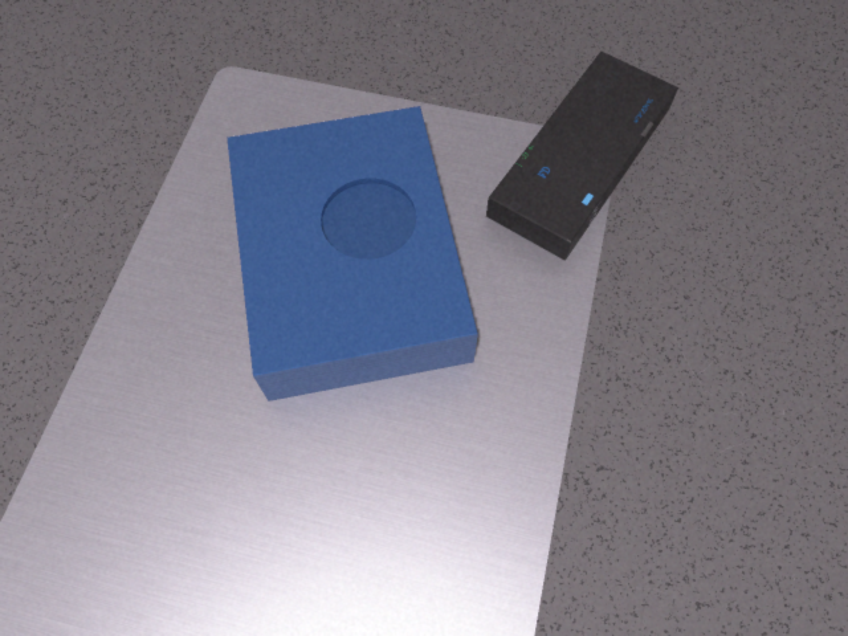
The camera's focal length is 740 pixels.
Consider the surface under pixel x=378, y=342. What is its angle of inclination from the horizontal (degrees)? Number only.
0
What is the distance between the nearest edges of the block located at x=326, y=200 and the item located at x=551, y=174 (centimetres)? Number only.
2.8
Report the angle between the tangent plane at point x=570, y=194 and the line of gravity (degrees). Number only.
90
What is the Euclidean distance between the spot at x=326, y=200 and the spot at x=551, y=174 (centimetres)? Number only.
13.2
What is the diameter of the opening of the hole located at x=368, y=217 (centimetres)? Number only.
5.1
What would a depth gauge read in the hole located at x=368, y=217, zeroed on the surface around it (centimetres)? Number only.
0.5
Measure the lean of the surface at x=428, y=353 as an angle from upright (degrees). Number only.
0
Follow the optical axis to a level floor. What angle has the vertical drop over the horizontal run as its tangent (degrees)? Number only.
65
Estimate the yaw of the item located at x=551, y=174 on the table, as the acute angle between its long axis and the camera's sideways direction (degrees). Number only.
56
